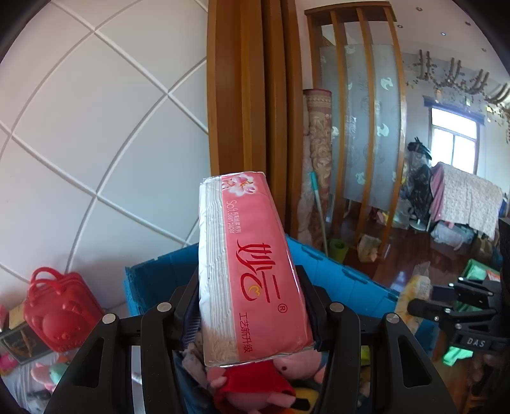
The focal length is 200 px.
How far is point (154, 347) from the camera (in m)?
0.05
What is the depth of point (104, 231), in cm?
53.9
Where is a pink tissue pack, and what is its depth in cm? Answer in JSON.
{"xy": [248, 271], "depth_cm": 8.6}
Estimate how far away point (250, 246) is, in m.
0.09
